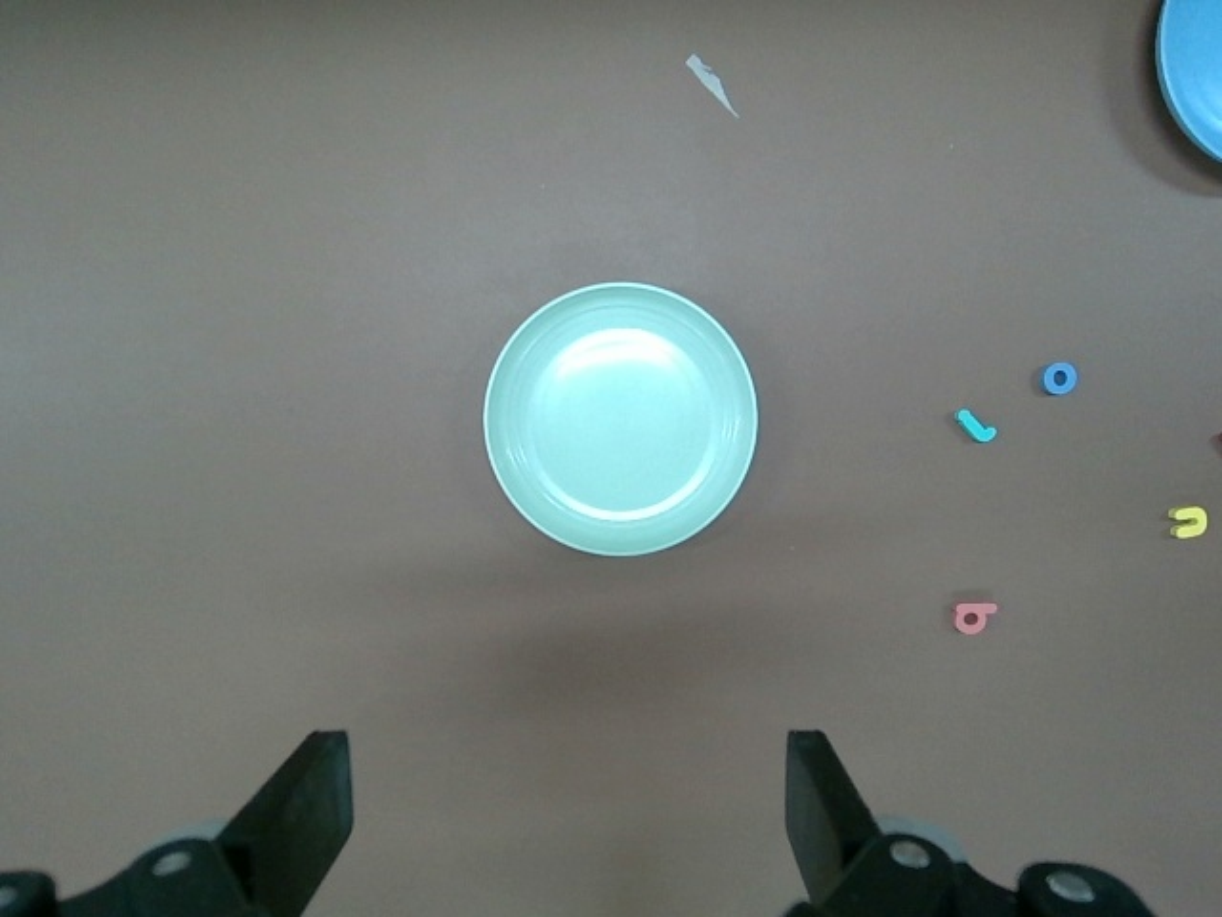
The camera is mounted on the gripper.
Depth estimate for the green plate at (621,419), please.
554 mm
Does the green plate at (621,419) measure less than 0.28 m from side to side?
Yes
